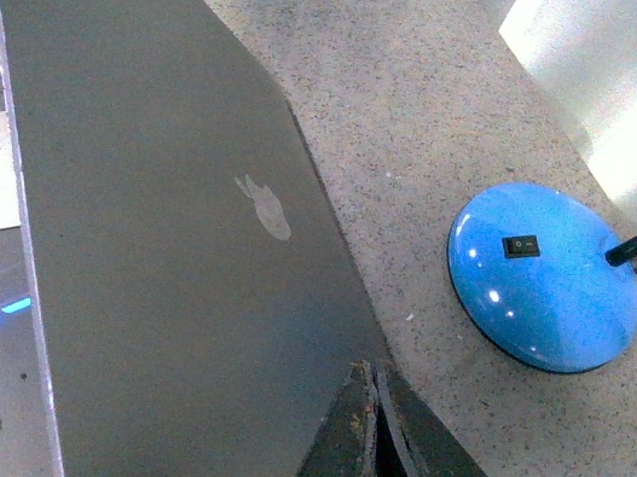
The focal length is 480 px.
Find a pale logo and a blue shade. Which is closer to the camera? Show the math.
Pale logo: at (268, 208), depth: about 22.4 cm
Blue shade: at (559, 309), depth: about 29.9 cm
Comparison: 22.4 < 29.9
Closer to the camera: pale logo
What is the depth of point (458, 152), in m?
0.372
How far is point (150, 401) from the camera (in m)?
0.109
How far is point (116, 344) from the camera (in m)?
0.109
